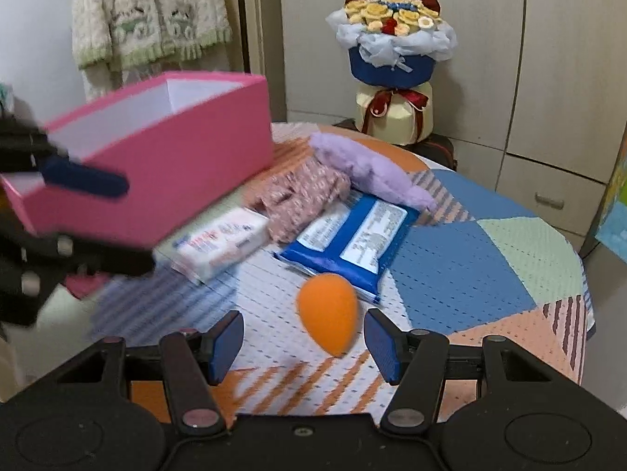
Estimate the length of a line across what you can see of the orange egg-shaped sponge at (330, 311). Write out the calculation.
Actual size ≈ 4.3 cm
Endpoints: (308, 334), (354, 288)
Apparent size = √((354 - 308)² + (334 - 288)²) = 65 px
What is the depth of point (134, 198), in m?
0.274
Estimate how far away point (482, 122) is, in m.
0.825
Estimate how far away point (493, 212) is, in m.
0.352
